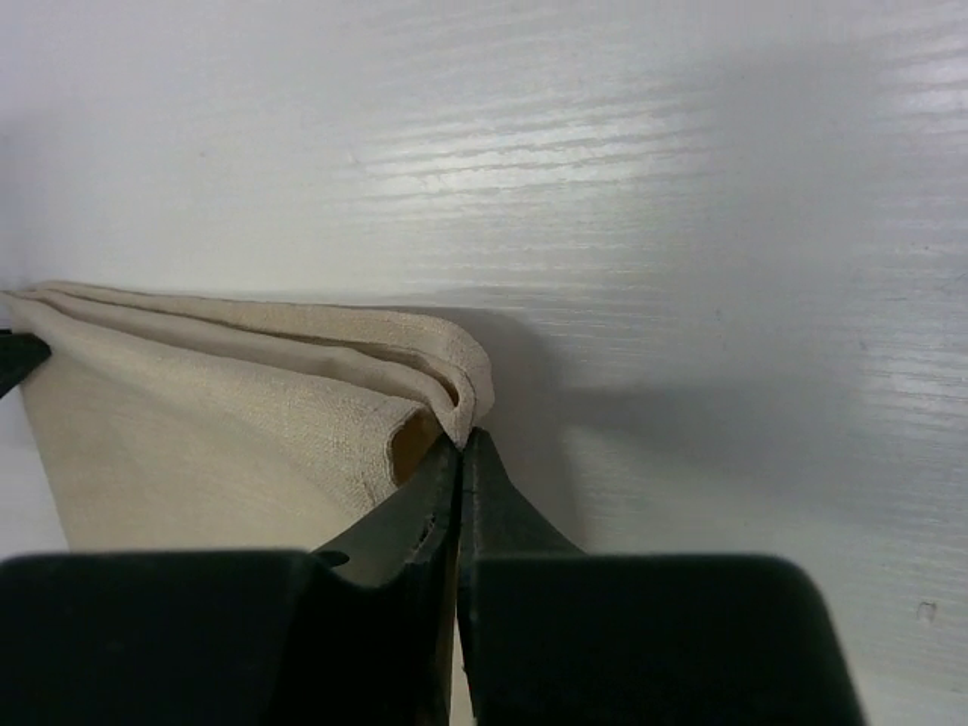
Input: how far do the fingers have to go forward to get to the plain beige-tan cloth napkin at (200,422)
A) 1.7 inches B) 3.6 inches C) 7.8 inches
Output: A) 1.7 inches
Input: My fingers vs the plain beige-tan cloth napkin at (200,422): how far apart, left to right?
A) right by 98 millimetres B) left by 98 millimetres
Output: B) left by 98 millimetres
